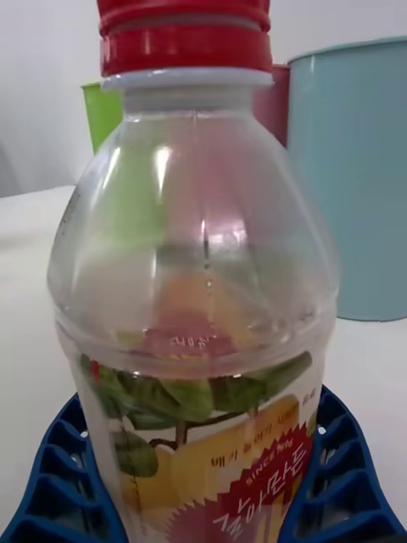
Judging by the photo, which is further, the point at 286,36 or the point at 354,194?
the point at 286,36

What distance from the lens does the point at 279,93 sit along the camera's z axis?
330 mm

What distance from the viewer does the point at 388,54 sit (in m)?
0.220

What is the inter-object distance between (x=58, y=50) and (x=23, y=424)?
3.050 feet

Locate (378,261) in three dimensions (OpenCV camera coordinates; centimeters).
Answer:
(15.3, -1.1, 28.4)

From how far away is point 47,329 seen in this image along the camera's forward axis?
0.315 metres

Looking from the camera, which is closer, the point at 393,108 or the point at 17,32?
the point at 393,108

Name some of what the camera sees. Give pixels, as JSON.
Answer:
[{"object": "labelled bottle", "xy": [200, 279]}]

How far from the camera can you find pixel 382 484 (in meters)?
0.173

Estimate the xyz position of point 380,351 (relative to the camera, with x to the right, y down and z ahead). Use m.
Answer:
(0.148, 0.064, 0.272)

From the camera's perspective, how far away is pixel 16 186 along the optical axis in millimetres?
1290

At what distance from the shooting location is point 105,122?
1.444 ft

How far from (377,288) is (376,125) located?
0.443 feet

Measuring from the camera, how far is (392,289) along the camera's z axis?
29.4cm

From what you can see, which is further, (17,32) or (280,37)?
(17,32)

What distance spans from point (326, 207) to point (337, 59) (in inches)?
4.26

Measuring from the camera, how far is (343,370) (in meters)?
0.254

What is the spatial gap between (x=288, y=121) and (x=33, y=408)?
0.313 metres
